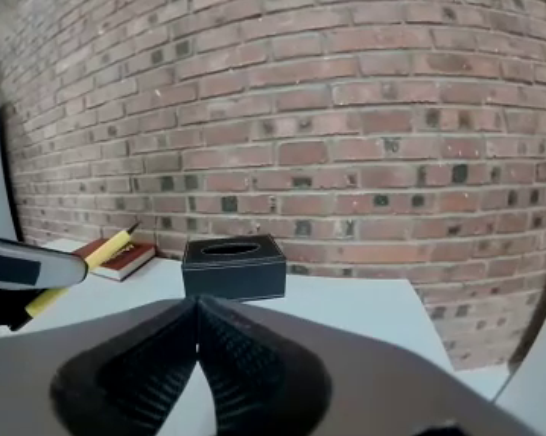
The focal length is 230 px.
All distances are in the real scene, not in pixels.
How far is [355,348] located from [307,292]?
0.44 metres

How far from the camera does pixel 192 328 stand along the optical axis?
104mm

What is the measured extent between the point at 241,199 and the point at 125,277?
36.0cm

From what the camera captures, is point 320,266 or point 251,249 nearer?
point 251,249

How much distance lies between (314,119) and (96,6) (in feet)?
2.54

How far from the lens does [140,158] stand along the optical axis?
54.7cm

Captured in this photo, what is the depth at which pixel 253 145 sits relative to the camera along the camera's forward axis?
1.662 feet

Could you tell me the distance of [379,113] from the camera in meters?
0.46

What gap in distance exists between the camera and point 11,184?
67.6cm

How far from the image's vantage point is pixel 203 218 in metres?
0.58

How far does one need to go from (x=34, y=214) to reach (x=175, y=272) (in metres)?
0.85

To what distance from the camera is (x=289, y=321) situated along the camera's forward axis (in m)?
0.10

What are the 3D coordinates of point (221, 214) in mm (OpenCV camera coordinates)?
(-128, -6, 570)

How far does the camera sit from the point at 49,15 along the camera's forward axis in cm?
39.3

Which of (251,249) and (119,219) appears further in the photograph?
(119,219)

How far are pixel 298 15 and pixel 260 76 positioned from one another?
6.47 inches

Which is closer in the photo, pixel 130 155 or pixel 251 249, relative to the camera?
pixel 251 249

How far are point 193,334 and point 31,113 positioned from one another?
113.6 centimetres

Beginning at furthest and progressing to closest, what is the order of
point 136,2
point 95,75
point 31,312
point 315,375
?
point 95,75
point 136,2
point 31,312
point 315,375

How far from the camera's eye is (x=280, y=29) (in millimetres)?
415

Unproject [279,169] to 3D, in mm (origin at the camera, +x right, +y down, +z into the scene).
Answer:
(16, -108, 518)

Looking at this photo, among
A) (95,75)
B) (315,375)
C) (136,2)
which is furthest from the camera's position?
(95,75)

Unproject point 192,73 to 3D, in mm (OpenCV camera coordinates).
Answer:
(-179, -350, 462)
